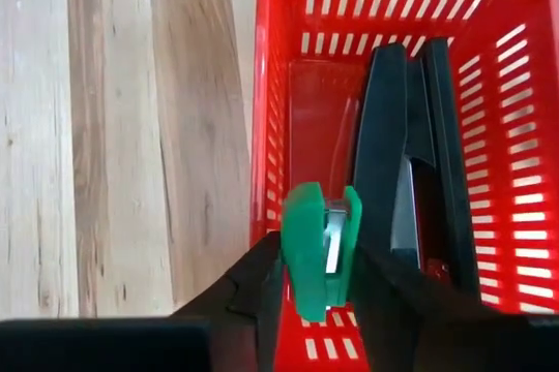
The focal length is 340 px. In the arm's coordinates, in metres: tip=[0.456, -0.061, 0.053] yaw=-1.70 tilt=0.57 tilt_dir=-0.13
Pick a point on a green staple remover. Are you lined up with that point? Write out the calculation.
Green staple remover: pixel (318, 248)
Going straight down, the gripper lands at: (317, 243)
Error right in the image ≈ -0.003 m
Error up in the image ≈ -0.002 m
Image right, in the arm's axes = (cos(yaw), sin(yaw)) = (cos(-1.70), sin(-1.70)) = (-0.129, -0.992)
Image up, in the arm's axes = (-sin(yaw), cos(yaw)) = (0.992, -0.129)
Move = error right × image right + error up × image up = -0.003 × (-0.129, -0.992) + (-0.002) × (0.992, -0.129) = (-0.002, 0.003) m
Target = tip + move = (0.456, -0.061) + (-0.002, 0.003) = (0.454, -0.058) m
Length of the move = √((-0.002)² + 0.003²) = 0.004 m
Lined up (within 0.02 m)? 0.004 < 0.02, so yes
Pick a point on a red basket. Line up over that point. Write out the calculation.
Red basket: pixel (528, 134)
Going straight down, the gripper lands at: (317, 243)
Error right in the image ≈ 0.081 m
Error up in the image ≈ 0.041 m
Image right, in the arm's axes = (cos(yaw), sin(yaw)) = (cos(-1.70), sin(-1.70)) = (-0.129, -0.992)
Image up, in the arm's axes = (-sin(yaw), cos(yaw)) = (0.992, -0.129)
Move = error right × image right + error up × image up = 0.081 × (-0.129, -0.992) + 0.041 × (0.992, -0.129) = (0.030, -0.086) m
Target = tip + move = (0.456, -0.061) + (0.030, -0.086) = (0.486, -0.147) m
Length of the move = √(0.030² + (-0.086)²) = 0.091 m
Lined up already (within 0.02 m)? 0.091 ≥ 0.02, so no
